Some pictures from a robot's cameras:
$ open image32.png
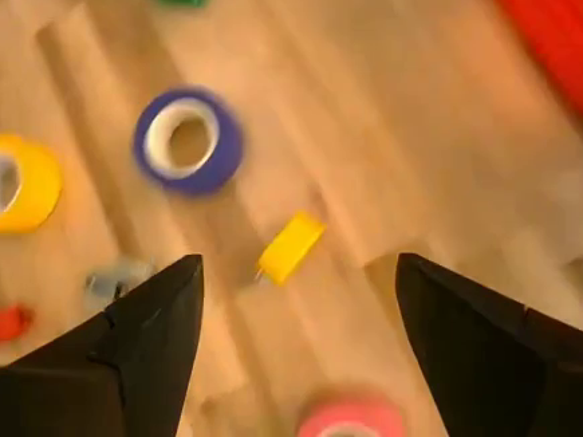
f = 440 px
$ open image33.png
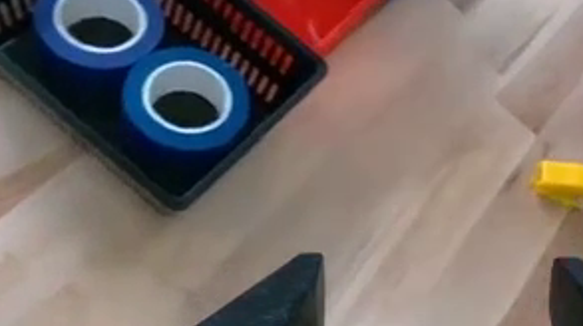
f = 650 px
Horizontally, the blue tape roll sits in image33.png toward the left.
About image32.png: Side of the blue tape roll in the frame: left.
